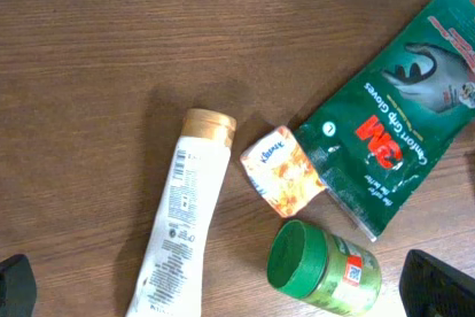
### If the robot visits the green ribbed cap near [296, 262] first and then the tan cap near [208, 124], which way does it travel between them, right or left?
left

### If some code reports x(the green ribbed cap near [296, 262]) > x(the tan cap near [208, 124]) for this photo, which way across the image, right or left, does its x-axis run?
right

